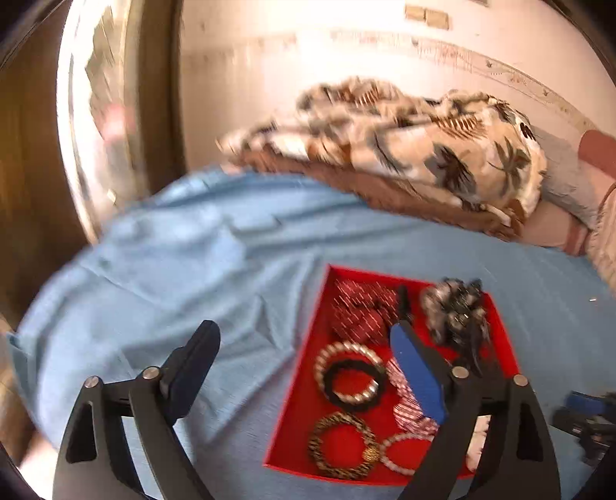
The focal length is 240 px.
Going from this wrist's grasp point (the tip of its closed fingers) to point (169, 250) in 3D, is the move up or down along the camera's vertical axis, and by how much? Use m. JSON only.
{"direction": "up", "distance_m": 0.047}

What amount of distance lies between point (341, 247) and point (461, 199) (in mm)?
347

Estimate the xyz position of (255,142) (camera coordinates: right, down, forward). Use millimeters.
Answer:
(-159, -356, 657)

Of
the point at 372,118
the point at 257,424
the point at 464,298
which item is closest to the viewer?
the point at 257,424

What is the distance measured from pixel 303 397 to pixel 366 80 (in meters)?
0.857

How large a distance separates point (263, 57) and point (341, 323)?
1007 mm

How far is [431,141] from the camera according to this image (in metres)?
0.442

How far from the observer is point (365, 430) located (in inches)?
5.77

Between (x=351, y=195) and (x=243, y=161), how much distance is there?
38.4cm

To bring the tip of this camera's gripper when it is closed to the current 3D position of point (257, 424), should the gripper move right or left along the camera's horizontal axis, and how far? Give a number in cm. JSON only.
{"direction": "left", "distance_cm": 4.0}

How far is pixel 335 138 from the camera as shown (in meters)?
0.539

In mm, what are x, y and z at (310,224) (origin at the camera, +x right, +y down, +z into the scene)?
(8, -62, 450)

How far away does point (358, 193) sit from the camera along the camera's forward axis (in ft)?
1.806

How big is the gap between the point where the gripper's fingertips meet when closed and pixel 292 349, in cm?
11.5

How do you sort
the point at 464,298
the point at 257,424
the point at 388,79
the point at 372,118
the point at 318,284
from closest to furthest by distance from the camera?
the point at 257,424 < the point at 464,298 < the point at 318,284 < the point at 372,118 < the point at 388,79

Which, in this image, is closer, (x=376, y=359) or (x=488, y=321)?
(x=376, y=359)

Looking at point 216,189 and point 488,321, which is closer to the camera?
point 488,321

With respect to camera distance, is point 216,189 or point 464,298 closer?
point 464,298

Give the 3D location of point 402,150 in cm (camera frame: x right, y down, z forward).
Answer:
(21.6, -24.2, 46.5)

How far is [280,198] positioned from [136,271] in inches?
13.81

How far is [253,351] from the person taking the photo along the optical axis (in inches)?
8.69

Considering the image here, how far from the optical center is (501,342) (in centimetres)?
19.4

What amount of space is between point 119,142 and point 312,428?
1.028 metres

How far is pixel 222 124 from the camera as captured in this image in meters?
0.892

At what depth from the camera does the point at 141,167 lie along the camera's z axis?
0.751 metres

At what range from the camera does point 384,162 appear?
478 mm

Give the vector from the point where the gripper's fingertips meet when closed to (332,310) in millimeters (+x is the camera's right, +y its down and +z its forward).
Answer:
(28, 23, 118)
